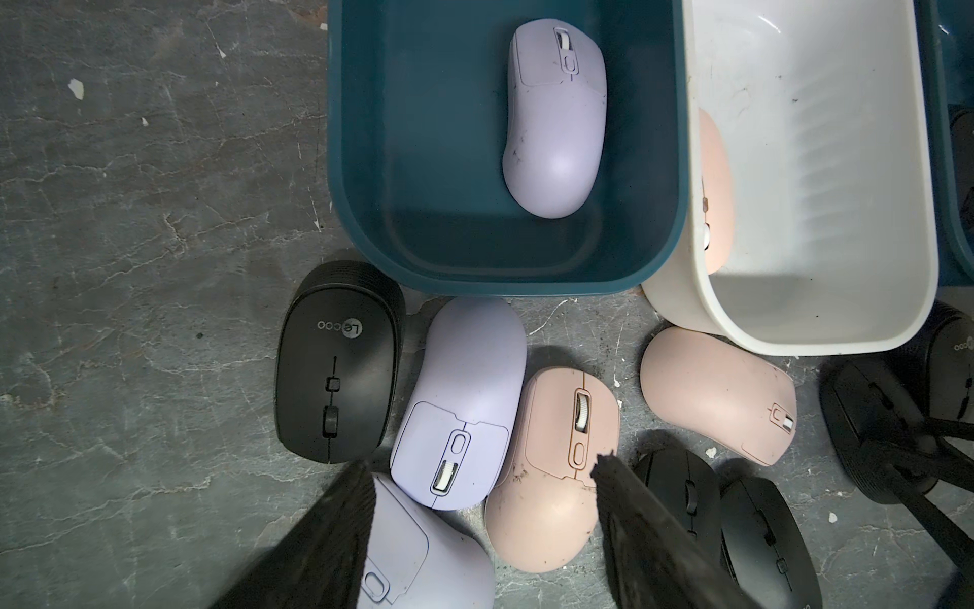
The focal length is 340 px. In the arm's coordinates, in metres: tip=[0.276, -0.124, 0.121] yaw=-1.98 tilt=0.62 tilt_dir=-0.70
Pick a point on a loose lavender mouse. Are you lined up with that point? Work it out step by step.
Loose lavender mouse: at (462, 402)
Where the gripper would land, going straight down: (457, 419)
Gap right in the image ≈ 0.004 m
Gap up in the image ≈ 0.007 m
Image right, in the arm's axes = (cos(yaw), sin(yaw)) = (cos(-1.98), sin(-1.98)) = (-0.398, -0.917)
Image up, in the arm's axes = (-sin(yaw), cos(yaw)) = (0.917, -0.398)
Move = gap right × image right + gap up × image up = 0.004 × (-0.398, -0.917) + 0.007 × (0.917, -0.398) = (0.005, -0.006) m
Goal = tip + move = (0.276, -0.124) + (0.005, -0.006) = (0.281, -0.130) m
Distance to move = √(0.005² + (-0.006)²) = 0.008 m
Lined up (within 0.02 m)? 0.008 < 0.02, so yes
